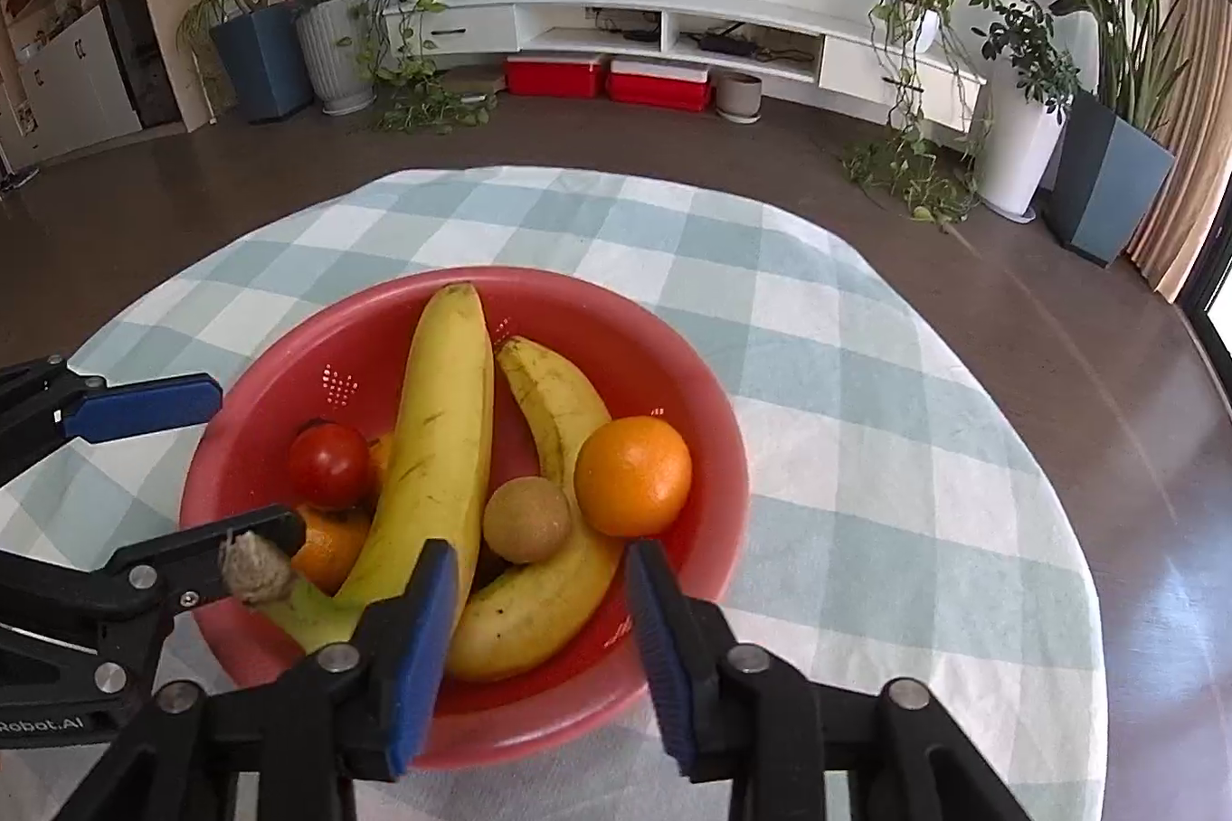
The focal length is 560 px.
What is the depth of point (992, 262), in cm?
105.9
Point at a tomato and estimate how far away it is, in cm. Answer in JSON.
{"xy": [330, 463], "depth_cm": 18.0}
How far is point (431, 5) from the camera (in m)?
1.46
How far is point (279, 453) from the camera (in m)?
0.20
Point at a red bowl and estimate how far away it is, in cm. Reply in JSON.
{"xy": [706, 420], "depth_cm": 17.4}
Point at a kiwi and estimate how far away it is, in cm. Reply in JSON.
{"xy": [526, 520], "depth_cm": 16.4}
